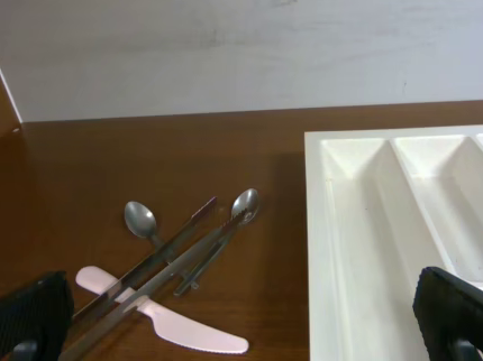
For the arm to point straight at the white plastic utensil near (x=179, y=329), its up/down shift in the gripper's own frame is 0.16 m down.
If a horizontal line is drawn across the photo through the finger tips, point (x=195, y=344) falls below it.
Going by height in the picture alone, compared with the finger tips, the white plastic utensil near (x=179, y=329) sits lower.
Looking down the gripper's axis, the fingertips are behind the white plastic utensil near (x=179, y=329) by 0.12 m.
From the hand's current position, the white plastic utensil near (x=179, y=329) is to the left.
